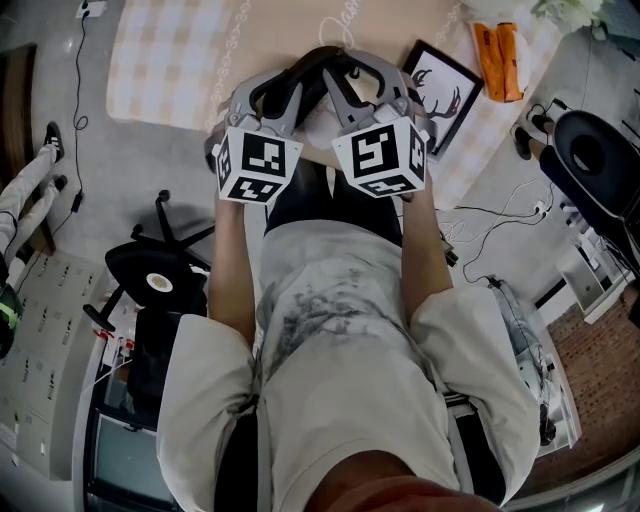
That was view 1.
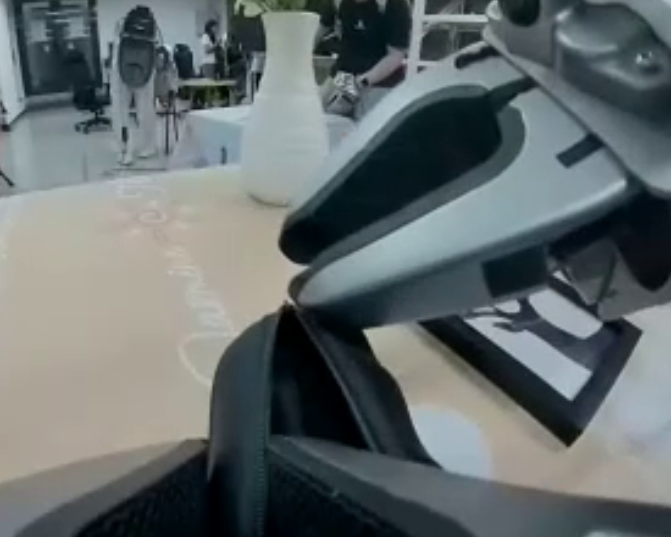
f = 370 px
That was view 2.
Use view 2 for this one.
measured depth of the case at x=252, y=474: 100 mm.
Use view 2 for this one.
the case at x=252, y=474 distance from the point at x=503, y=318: 227 mm.
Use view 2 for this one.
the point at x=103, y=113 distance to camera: 3848 mm.
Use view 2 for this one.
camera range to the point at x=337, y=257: 119 mm.
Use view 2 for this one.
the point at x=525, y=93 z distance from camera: 112 mm.
